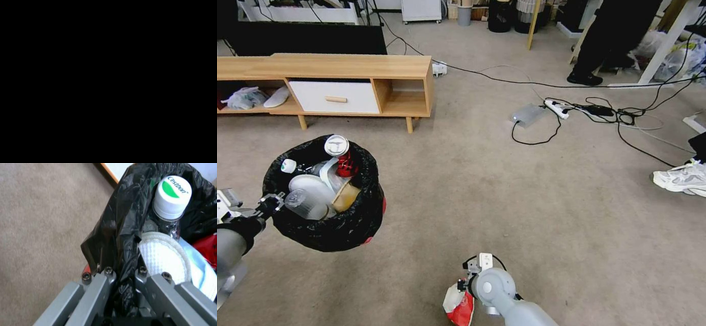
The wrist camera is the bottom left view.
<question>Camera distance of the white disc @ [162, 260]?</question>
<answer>Roughly 11.5 centimetres from the viewpoint.</answer>
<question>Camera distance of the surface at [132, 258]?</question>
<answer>Roughly 9.3 centimetres from the viewpoint.</answer>
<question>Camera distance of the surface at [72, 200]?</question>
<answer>Roughly 76.3 centimetres from the viewpoint.</answer>
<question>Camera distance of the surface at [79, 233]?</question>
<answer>Roughly 69.1 centimetres from the viewpoint.</answer>
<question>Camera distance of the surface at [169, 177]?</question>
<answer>Roughly 11.0 centimetres from the viewpoint.</answer>
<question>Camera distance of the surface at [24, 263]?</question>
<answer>Roughly 46.8 centimetres from the viewpoint.</answer>
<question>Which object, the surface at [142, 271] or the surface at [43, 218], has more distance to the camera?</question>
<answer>The surface at [43, 218] is the more distant one.</answer>
